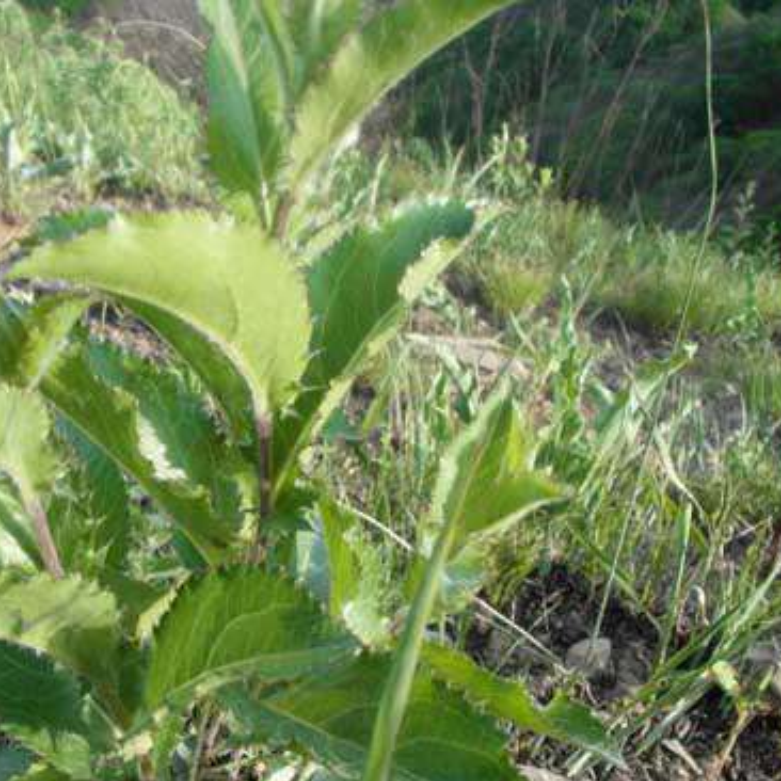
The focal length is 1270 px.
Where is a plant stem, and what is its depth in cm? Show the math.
Position in the image: (263, 481)
Edge pixels: (263, 417), (263, 553)
Size in the image = 553 - 417 = 136 px
Physical size: about 4.4 cm
Distance = focal length * physical size / size in the image = 1270 * 4.4 / 136 = 41.1 cm
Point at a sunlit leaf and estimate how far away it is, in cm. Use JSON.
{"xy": [423, 745], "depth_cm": 39.2}
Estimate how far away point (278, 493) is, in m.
0.414
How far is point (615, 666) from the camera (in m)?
0.635
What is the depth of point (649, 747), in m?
0.592
